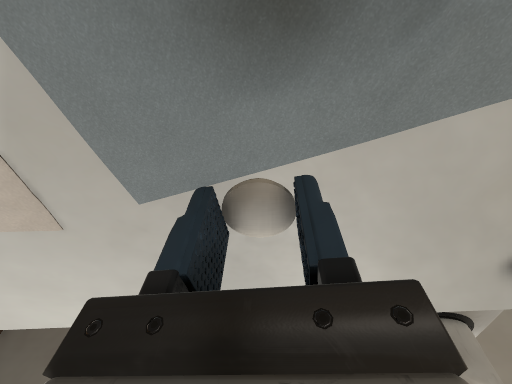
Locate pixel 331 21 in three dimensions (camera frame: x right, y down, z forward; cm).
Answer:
(4.9, -11.2, 15.4)

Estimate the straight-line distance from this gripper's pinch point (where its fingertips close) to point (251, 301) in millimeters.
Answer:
72

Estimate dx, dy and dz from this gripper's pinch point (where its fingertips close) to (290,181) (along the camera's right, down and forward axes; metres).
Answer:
(0.033, -0.019, 0.105)

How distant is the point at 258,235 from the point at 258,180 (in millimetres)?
37

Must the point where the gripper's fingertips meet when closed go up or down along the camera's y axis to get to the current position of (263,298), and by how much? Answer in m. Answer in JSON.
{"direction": "down", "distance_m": 0.019}

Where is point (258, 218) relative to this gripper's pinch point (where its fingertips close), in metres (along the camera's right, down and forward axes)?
(0.000, 0.006, -0.002)

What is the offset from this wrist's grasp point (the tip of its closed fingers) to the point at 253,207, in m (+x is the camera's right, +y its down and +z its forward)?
(-0.003, -0.001, -0.007)

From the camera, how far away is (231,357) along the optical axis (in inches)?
2.09

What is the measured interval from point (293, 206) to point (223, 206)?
38 mm

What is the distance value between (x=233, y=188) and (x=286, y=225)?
3.8cm

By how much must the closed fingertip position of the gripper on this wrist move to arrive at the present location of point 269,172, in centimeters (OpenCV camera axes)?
(1.2, -2.8, 9.9)

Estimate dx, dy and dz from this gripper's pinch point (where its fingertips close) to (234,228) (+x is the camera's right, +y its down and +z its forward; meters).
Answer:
(-0.014, 0.013, 0.007)

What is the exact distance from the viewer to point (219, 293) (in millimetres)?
66

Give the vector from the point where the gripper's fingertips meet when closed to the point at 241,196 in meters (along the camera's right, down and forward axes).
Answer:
(-0.009, -0.007, -0.010)

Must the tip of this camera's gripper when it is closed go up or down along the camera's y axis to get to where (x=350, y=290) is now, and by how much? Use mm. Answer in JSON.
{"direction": "down", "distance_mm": 16}

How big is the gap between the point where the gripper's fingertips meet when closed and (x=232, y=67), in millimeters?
110

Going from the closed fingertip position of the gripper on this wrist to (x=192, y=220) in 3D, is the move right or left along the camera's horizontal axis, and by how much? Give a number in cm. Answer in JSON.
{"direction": "left", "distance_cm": 2.9}

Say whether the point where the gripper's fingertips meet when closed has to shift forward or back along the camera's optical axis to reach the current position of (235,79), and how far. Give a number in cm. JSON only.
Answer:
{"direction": "forward", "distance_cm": 4.7}

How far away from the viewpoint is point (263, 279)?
34.7cm

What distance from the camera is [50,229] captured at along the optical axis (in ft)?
0.951
